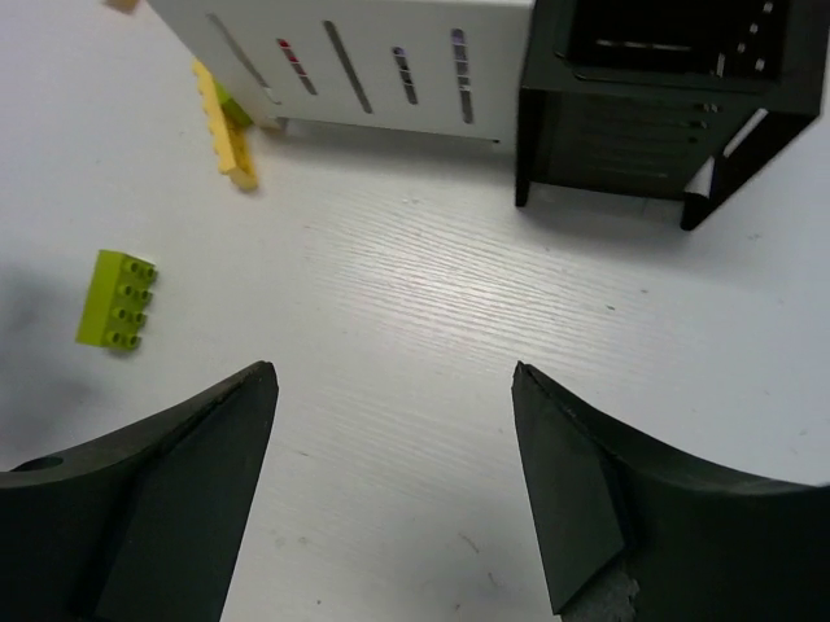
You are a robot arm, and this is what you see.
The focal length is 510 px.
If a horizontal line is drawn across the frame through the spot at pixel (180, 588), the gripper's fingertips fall above it.
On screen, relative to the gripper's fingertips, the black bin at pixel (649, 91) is higher.
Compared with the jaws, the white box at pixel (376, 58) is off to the left.
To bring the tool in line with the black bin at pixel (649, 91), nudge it right.
